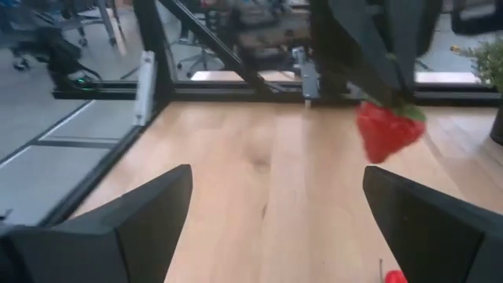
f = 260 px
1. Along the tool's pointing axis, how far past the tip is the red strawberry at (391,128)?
2.1 centimetres
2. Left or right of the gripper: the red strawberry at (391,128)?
Right
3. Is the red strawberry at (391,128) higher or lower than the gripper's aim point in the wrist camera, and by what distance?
1.8 centimetres up
